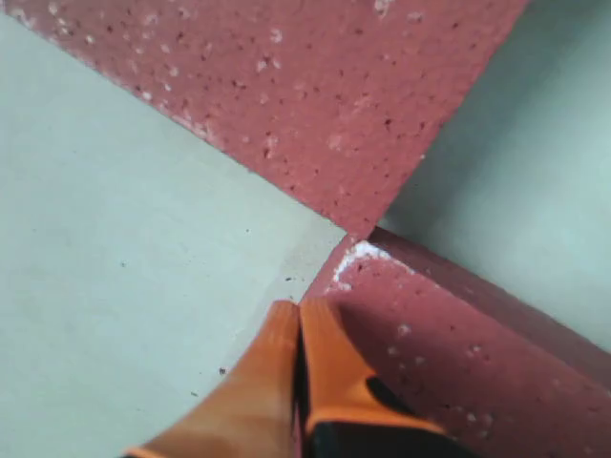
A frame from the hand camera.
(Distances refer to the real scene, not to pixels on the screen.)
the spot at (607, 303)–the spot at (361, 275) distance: 104 millimeters
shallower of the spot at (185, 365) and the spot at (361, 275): the spot at (361, 275)
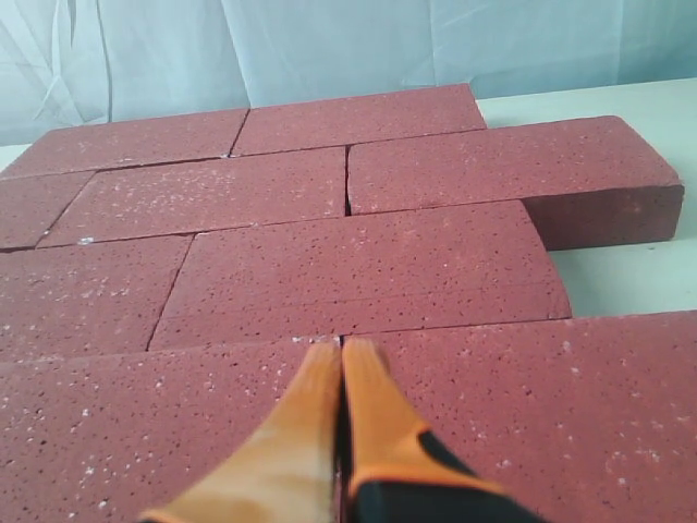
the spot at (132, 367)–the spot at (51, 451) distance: 53 millimeters
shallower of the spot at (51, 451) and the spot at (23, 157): the spot at (51, 451)
